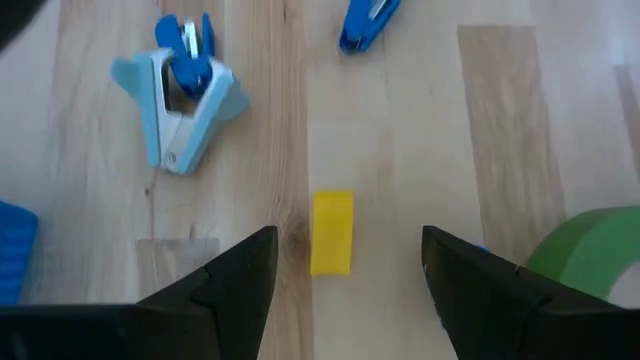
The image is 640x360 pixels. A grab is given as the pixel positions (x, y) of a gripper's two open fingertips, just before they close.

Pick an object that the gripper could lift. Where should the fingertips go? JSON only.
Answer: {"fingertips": [[289, 232], [369, 234]]}

